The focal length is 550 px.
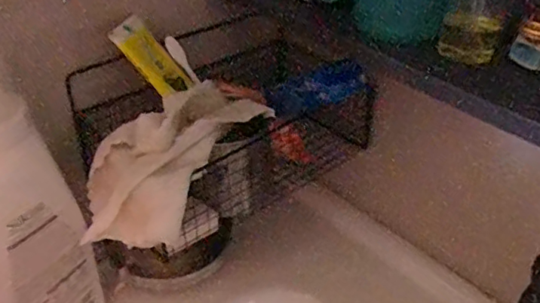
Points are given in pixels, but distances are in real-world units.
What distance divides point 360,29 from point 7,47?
307 mm

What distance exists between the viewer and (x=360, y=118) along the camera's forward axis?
559 mm

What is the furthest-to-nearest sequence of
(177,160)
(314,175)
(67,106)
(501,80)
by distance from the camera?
(314,175), (67,106), (177,160), (501,80)

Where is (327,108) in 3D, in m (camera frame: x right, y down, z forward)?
(0.057, -0.043, 0.548)

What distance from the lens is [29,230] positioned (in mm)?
443

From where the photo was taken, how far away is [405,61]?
21.40 inches

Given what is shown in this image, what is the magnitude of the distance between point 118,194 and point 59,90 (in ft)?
0.414

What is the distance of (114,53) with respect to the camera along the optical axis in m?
0.531

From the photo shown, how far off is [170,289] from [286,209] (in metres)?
0.142

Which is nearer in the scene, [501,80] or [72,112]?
[501,80]

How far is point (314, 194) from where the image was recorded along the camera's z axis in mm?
579

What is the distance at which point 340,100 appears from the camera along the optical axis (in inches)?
21.53

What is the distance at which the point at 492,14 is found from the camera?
1.279 feet

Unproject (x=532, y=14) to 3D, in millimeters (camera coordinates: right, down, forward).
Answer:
(182, -95, 383)

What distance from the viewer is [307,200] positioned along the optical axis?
1.897 ft

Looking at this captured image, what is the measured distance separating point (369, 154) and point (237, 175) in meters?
0.149

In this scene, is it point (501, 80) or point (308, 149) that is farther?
point (308, 149)

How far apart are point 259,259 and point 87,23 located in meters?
0.286

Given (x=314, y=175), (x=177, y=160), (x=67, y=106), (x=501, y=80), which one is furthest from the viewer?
(x=314, y=175)

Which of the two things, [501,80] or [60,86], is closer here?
[501,80]

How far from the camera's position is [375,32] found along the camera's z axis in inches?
20.81

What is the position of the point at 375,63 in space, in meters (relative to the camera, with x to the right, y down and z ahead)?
(0.103, -0.086, 0.540)

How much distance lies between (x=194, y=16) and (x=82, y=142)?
0.175 m
